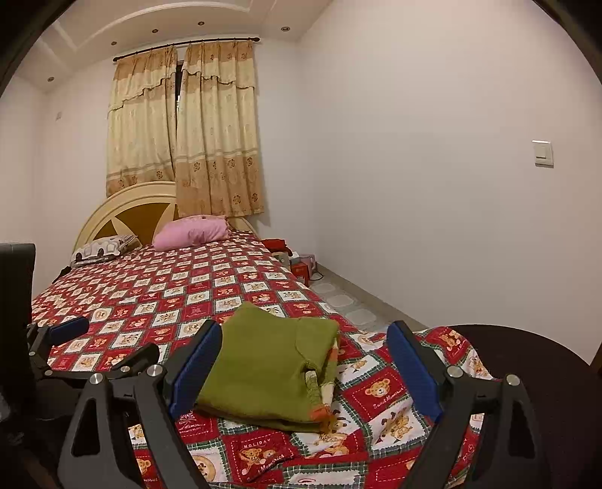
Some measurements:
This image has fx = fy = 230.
From the camera's point of view, how much farther is the cream headboard at pixel (128, 214) than the red patchwork bedspread at pixel (169, 297) (meters)? Format: JSON

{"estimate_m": 0.95}

What's farther from the viewpoint: the spot at pixel (424, 304) or the spot at pixel (312, 153)? Format: JSON

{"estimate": "spot at pixel (312, 153)"}

Please report the distance between the lens and the spot at pixel (432, 214). Report lengths in meters. Format: JSON

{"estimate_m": 0.97}

How far is the spot at pixel (169, 185) from where the picture was taken (meters)? Format: JSON

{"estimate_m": 1.70}

Hey, which is nearer the camera, the spot at pixel (110, 242) or the spot at pixel (278, 147)? Format: JSON

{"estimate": "spot at pixel (110, 242)"}

distance camera the spot at pixel (295, 203)
Report lengths in meters. Format: JSON

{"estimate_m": 2.24}

Can you estimate how far the cream headboard at pixel (128, 214) is from the red patchwork bedspread at pixel (169, 297) (meters)? Format: JSON

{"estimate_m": 1.55}

